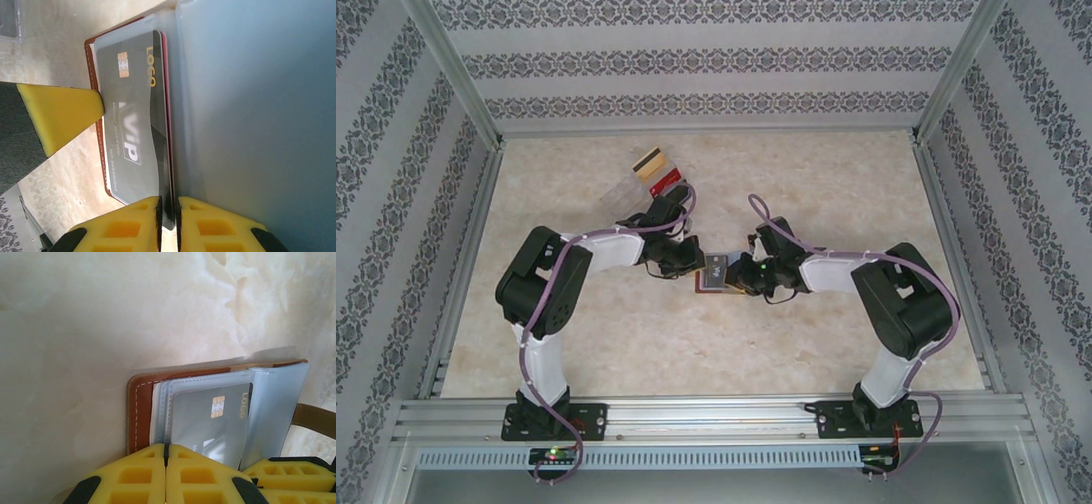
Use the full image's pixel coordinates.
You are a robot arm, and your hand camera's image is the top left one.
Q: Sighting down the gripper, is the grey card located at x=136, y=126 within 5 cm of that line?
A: yes
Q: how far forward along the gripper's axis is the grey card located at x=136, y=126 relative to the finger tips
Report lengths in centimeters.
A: Roughly 2.4 cm ahead of the tips.
